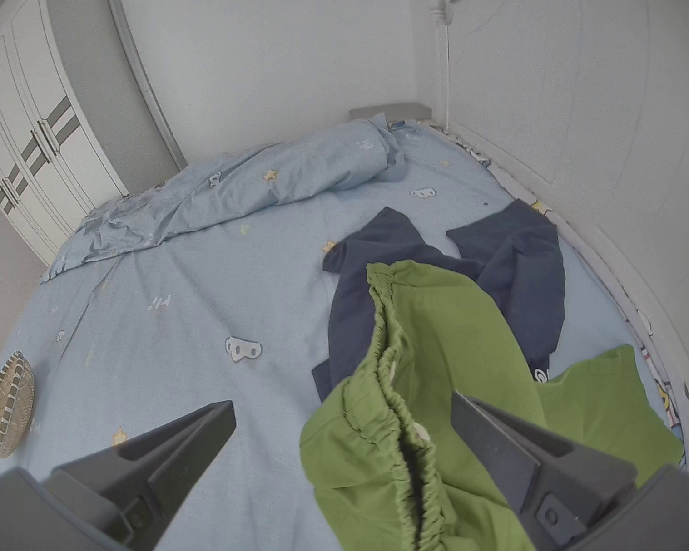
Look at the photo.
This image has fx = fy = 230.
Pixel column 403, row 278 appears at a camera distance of 24 centimetres.
